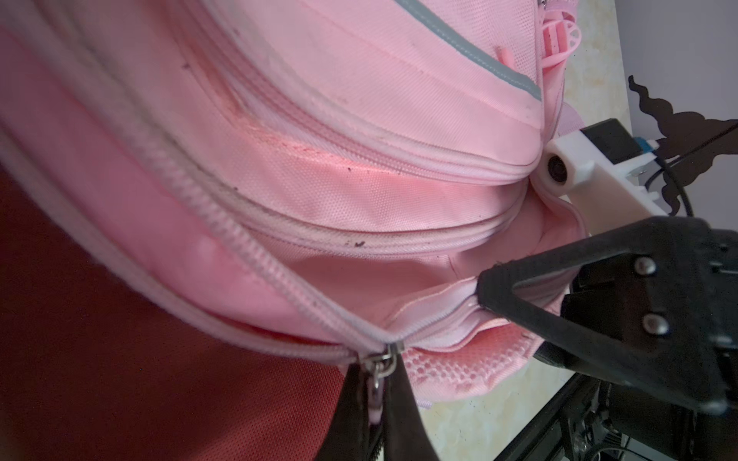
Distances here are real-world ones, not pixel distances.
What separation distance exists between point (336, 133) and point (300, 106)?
0.013m

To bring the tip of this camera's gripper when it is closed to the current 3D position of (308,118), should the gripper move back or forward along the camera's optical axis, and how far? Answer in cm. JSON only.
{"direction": "back", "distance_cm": 2.0}

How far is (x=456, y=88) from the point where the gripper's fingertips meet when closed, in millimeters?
116

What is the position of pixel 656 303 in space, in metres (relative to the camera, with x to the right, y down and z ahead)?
(0.119, 0.031, 0.106)

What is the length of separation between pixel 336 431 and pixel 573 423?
0.358 metres

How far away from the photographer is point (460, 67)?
117mm

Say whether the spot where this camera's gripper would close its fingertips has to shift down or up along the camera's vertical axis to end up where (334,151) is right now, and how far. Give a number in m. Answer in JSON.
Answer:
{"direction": "up", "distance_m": 0.073}

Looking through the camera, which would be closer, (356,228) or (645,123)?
(356,228)

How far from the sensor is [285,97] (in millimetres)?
70

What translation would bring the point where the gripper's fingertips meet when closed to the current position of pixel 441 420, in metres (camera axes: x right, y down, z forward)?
(0.057, 0.097, 0.112)

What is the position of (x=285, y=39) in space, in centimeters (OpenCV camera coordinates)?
(-2.3, -4.8, 7.1)

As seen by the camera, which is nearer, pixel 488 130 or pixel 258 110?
pixel 258 110

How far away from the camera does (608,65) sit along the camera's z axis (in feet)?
1.292

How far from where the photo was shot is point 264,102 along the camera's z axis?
2.76 inches

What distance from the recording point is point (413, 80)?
0.332 feet

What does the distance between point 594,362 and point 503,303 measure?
41 mm

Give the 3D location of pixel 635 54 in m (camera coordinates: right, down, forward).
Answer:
(0.488, -0.293, 0.473)

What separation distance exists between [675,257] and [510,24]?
0.421 feet

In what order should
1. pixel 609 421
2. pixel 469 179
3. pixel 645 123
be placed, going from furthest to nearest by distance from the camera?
pixel 645 123
pixel 609 421
pixel 469 179

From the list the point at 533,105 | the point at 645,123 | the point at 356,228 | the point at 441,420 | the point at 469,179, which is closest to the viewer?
the point at 356,228

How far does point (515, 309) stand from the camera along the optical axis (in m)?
0.113

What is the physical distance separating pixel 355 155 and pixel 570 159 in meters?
0.124

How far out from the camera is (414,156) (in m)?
0.101

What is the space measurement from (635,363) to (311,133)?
5.77 inches

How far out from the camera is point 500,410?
0.798ft

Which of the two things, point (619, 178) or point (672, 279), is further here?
point (619, 178)

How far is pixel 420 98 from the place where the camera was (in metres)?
0.102
